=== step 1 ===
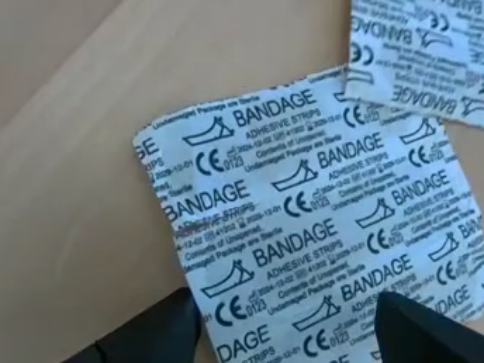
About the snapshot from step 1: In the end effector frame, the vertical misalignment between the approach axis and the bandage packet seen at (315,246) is 1.4 cm up.
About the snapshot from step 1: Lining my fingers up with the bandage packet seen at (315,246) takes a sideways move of 0.7 cm right.
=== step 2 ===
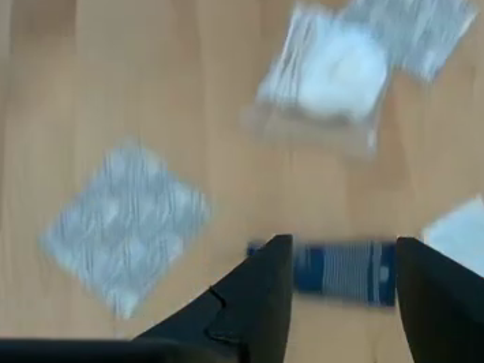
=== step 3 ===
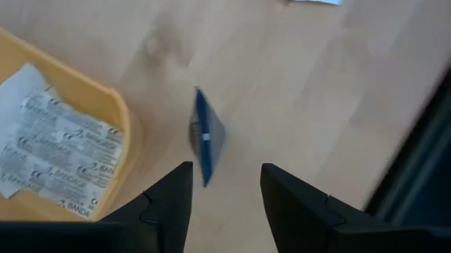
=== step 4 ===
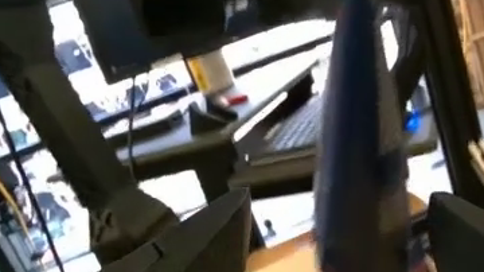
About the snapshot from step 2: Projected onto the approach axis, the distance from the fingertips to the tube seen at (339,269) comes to 15.0 cm.
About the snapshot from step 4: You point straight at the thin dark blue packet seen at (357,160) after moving 0.5 cm right and 1.0 cm up.
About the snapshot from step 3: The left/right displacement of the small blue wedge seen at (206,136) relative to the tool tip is 0.8 cm left.
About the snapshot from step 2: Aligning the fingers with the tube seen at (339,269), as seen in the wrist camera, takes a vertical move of 9.6 cm down.
